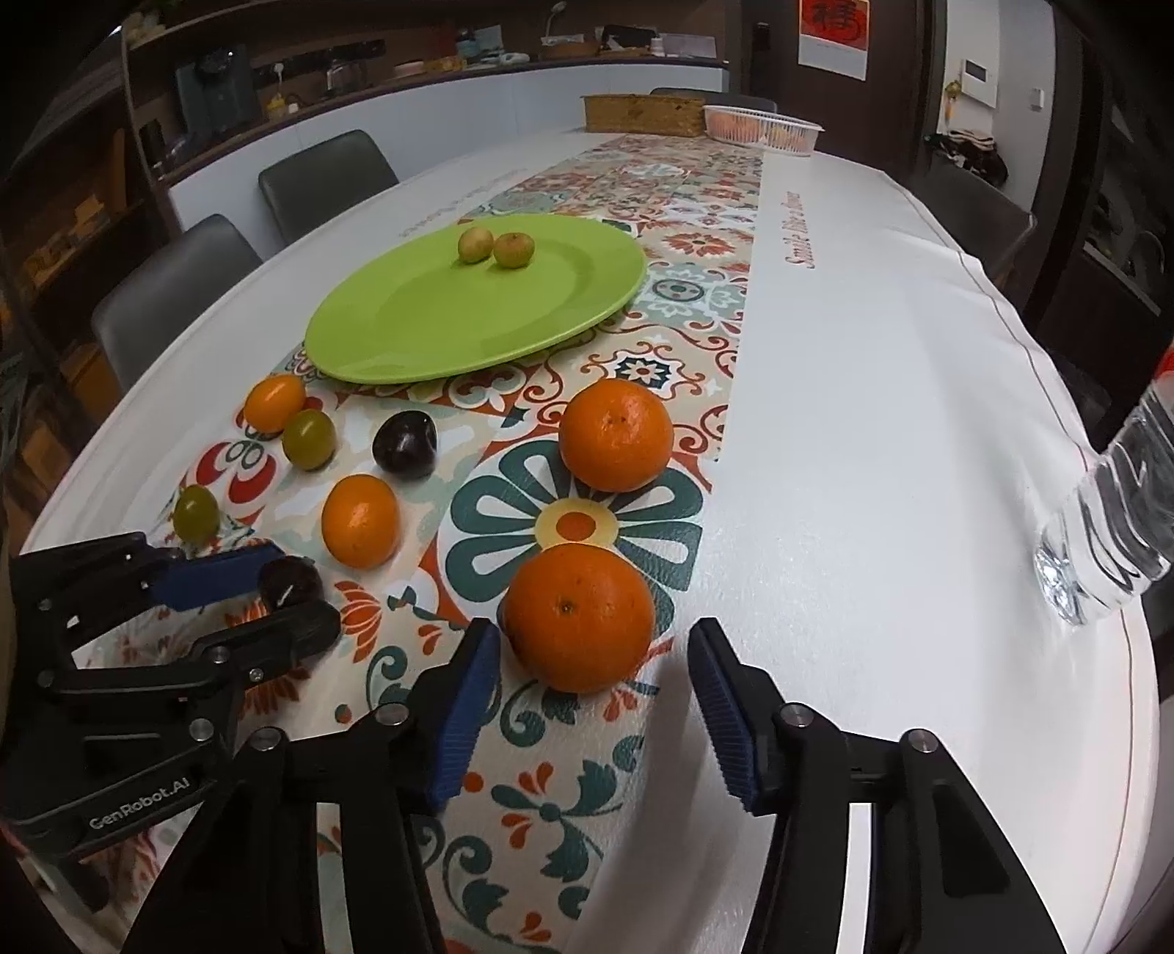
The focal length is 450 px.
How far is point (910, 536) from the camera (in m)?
0.15
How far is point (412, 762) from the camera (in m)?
0.07
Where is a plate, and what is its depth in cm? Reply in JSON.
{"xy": [413, 316], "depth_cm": 24.8}
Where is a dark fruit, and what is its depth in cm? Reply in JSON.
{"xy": [405, 442], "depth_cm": 16.2}
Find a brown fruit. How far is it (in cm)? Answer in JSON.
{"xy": [515, 246], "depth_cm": 25.8}
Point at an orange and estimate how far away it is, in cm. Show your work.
Location: (577, 607)
Opposite edges: (546, 549), (613, 683)
Size in pixels = sqrt((613 - 546)**2 + (683 - 549)**2) = 150 px
True size ~ 3.9 cm
Distance from the camera = focal length * true size / size in pixels = 450 * 3.9 / 150 = 11.7 cm
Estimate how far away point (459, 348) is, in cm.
20.8
